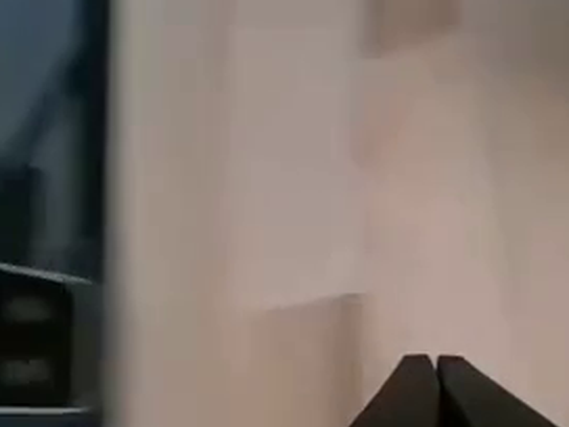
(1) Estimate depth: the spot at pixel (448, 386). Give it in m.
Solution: 0.09 m
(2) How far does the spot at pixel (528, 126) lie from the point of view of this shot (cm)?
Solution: 18 cm
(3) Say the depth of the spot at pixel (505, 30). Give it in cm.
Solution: 19 cm
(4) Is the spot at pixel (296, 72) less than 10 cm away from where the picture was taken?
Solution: no
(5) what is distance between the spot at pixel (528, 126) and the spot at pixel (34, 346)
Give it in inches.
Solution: 6 in
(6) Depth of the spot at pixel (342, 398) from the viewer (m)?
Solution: 0.18 m
